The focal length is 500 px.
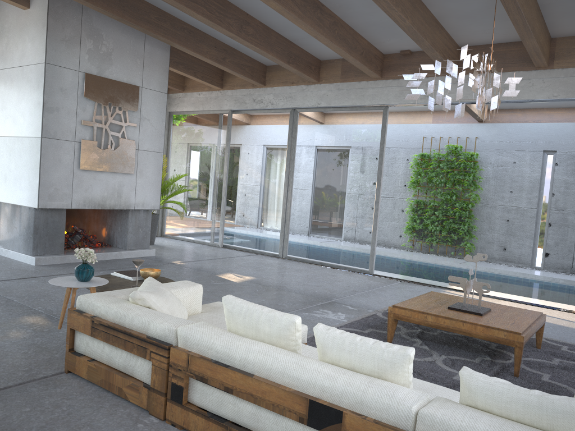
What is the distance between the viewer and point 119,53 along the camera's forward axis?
7.37 meters

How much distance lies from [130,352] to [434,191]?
9681mm

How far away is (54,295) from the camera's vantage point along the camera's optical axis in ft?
17.0

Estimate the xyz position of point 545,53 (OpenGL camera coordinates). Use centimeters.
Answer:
(322, 203, -622)

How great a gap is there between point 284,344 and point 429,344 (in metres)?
2.40

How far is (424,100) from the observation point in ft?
24.5

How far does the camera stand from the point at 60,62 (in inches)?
262

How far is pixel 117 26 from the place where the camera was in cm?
730

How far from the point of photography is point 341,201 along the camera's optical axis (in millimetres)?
8456

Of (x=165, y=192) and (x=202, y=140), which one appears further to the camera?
(x=202, y=140)

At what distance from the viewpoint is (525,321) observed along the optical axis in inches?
165

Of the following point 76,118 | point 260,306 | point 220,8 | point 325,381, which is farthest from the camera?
point 76,118

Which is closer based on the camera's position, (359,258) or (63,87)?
(63,87)

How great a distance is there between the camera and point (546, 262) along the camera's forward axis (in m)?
10.3

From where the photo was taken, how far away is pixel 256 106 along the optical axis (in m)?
9.36

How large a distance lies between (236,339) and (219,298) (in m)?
3.15

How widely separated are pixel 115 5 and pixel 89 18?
617 millimetres

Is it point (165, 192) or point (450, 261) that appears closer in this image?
point (165, 192)

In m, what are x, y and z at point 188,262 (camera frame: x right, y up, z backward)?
(-1.55, -0.75, -7.85)

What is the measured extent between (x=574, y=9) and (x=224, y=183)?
21.1 feet

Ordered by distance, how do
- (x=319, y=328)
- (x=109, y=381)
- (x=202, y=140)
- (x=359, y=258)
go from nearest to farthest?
(x=319, y=328) → (x=109, y=381) → (x=359, y=258) → (x=202, y=140)

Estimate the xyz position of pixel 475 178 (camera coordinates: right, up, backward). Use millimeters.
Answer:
(4151, 810, -10971)

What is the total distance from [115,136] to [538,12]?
19.0 ft
